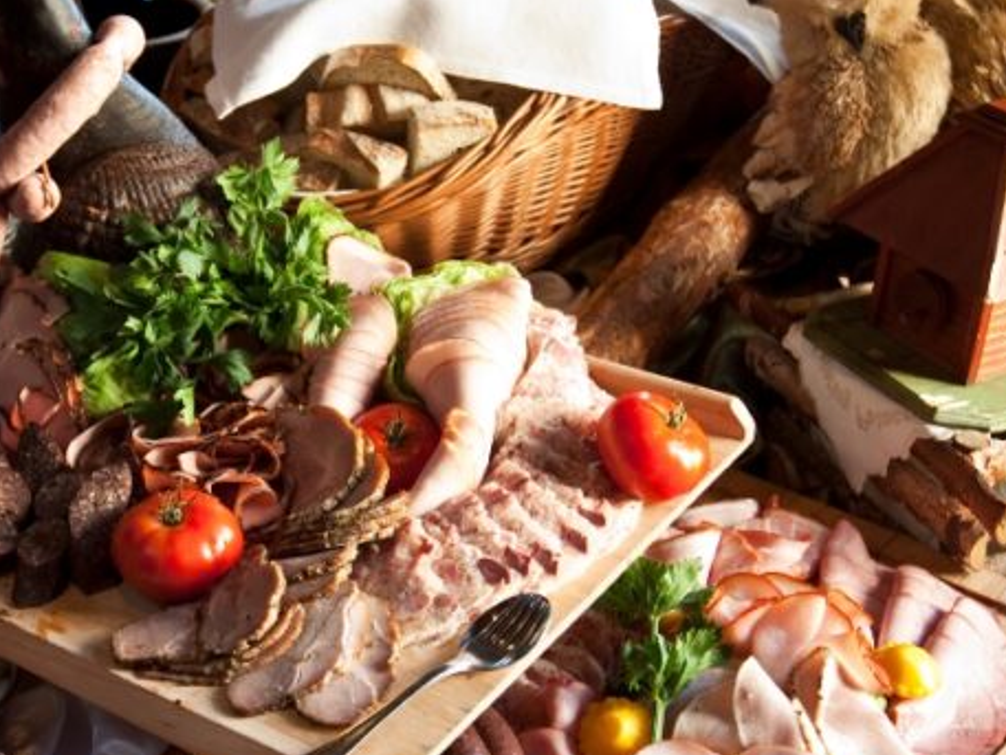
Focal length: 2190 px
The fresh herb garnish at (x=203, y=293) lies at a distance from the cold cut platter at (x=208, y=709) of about 26 centimetres.
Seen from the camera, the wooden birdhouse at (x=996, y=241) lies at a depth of 131 centimetres.
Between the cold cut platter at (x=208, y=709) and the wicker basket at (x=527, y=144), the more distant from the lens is the wicker basket.
